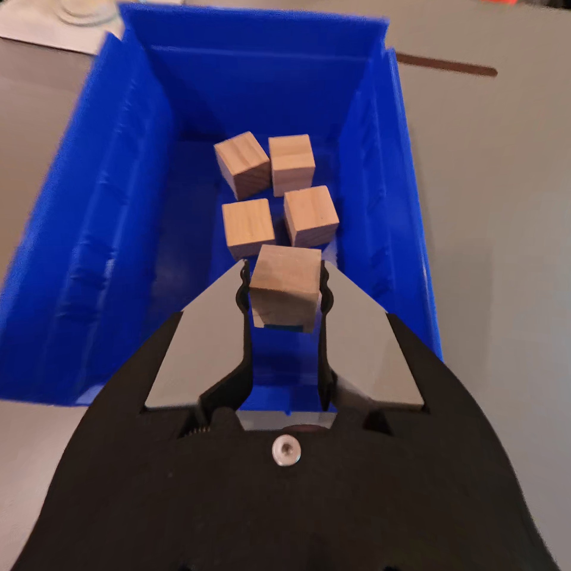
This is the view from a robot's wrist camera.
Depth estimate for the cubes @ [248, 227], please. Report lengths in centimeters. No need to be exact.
20
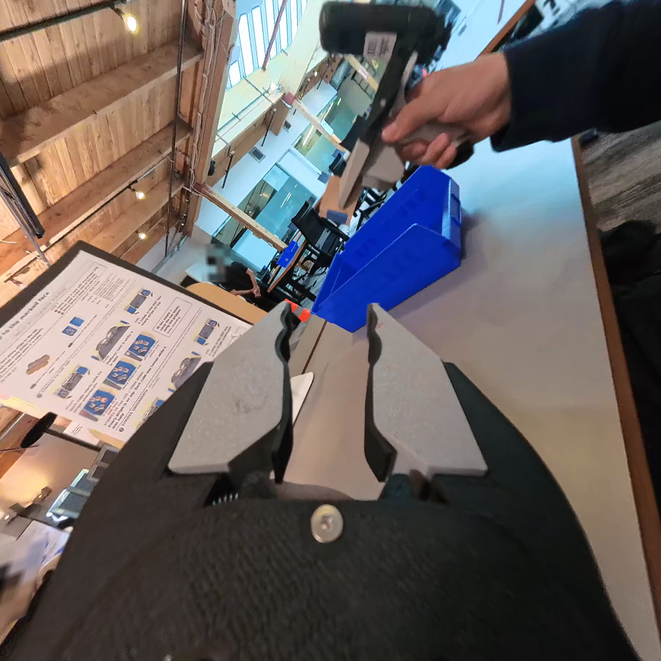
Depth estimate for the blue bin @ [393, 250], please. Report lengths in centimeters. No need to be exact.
41
